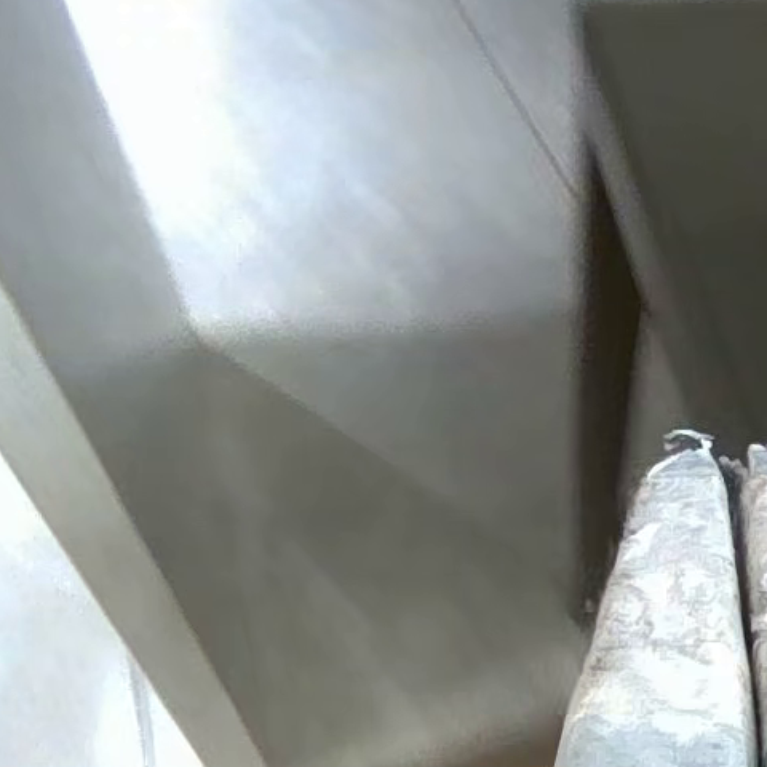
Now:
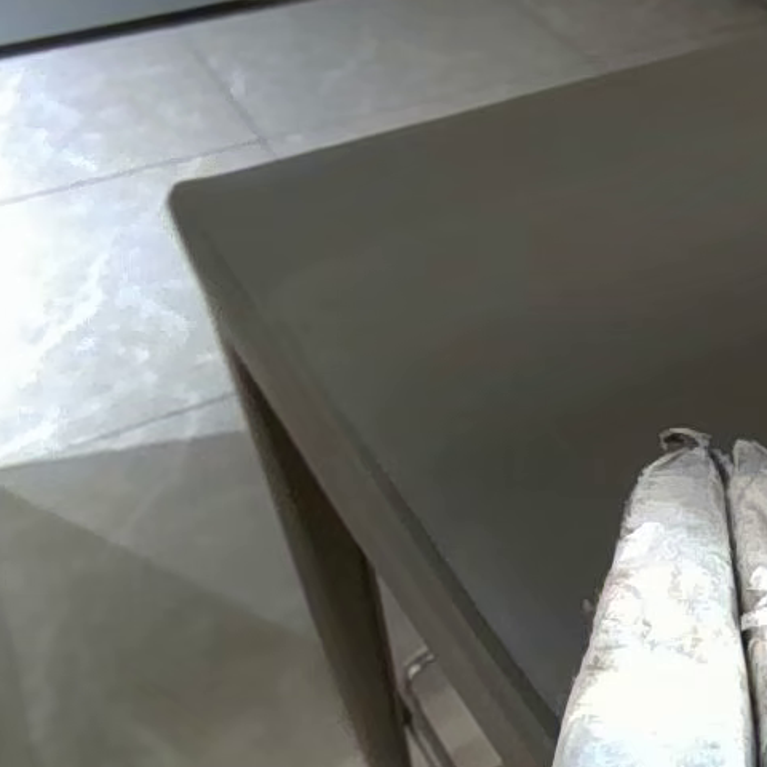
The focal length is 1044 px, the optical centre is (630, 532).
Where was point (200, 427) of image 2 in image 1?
[403, 318]
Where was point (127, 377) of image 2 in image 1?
[339, 259]
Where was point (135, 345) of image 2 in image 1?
[347, 228]
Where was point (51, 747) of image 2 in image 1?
[258, 599]
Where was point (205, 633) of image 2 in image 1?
[402, 515]
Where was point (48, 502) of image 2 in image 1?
[263, 370]
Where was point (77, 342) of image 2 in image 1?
[294, 220]
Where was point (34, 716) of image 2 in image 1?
[243, 569]
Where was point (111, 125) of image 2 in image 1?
[333, 8]
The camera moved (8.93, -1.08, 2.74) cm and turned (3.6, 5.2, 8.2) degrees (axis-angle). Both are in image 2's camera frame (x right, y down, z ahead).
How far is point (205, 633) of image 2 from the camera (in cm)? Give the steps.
Match in image 1: (402, 515)
Lens distortion: small
Corrected for the turn = (402, 515) rotated by (-3.6, -5.2, -8.2) degrees = (305, 621)
Parallax in x = 305 - 205 = 100 px
Pixels from centre = 305 - 630 = -325 px
Depth = (focal length · move right - pixels from centre · move ahead) / parallax = (1044 · 8.93 - (-325) · 2.74) / 100 = (9322.92 - (-890.5)) / 100 = 10213.42 / 100 = 102.1 cm
